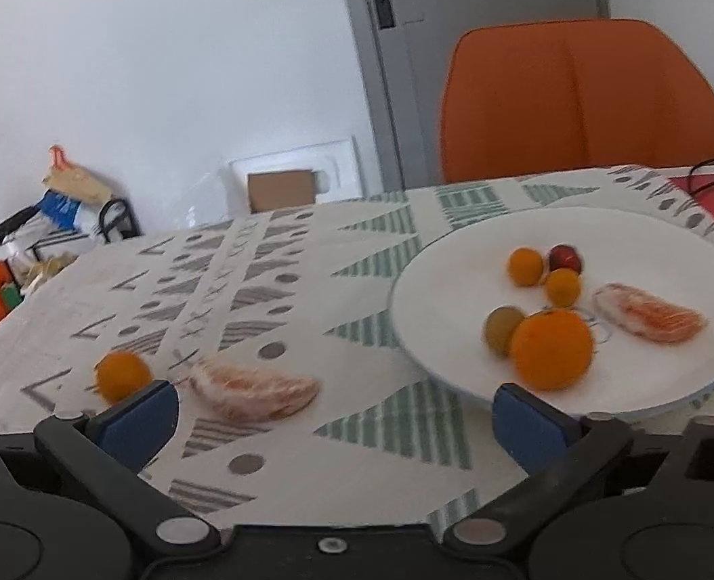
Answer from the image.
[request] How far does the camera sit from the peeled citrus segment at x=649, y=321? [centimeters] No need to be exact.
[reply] The camera is 24 centimeters from the peeled citrus segment at x=649, y=321.
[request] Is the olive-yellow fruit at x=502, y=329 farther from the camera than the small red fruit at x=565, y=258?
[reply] no
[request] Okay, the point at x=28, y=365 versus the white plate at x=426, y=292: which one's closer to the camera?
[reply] The white plate at x=426, y=292 sits closer.
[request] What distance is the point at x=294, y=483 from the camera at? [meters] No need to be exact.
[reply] The camera is 0.22 meters from the point at x=294, y=483.
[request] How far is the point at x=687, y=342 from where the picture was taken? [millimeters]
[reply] About 230 millimeters from the camera.
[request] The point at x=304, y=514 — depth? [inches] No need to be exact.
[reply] The camera is 8 inches from the point at x=304, y=514.
